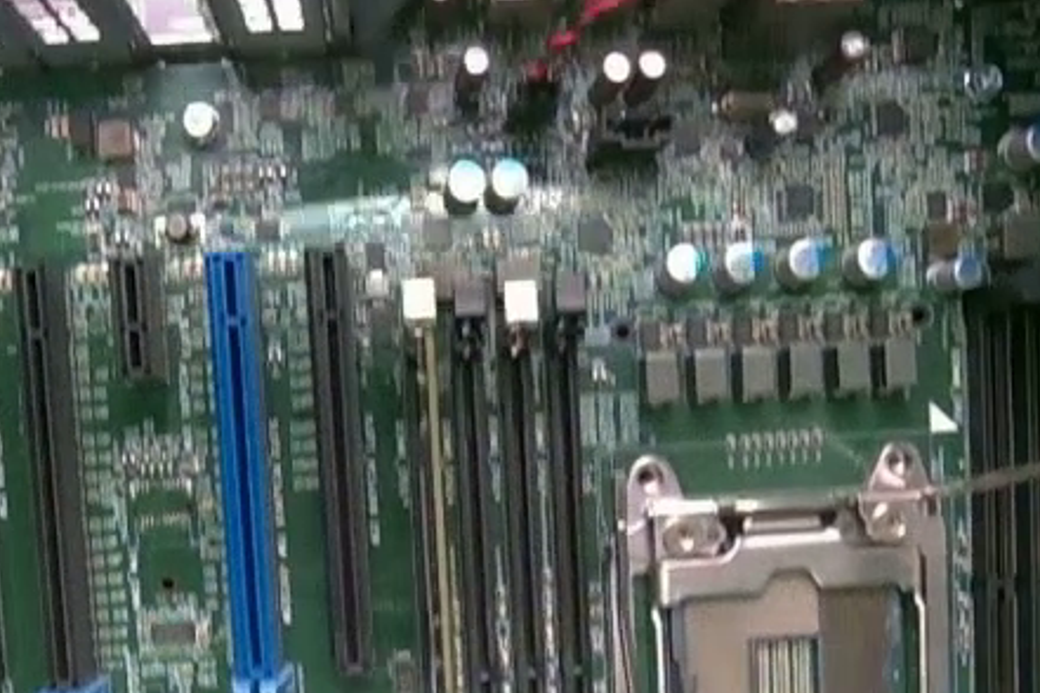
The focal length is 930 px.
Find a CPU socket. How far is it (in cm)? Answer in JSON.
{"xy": [800, 606], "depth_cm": 20.7}
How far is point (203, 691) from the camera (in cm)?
20.8
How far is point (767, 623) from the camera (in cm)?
20.7
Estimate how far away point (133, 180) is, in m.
0.202
